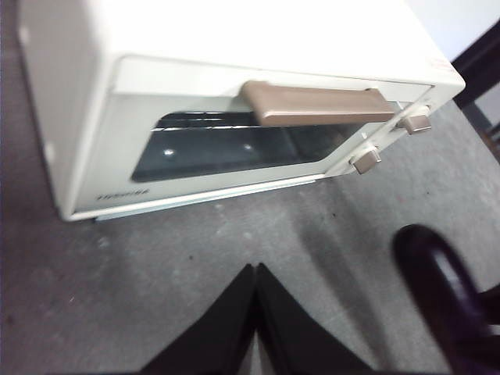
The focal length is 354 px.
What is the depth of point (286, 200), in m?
0.448
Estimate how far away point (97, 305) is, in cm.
28.4
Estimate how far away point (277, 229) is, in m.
0.415
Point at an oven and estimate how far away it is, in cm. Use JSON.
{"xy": [219, 85], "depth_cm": 20.3}
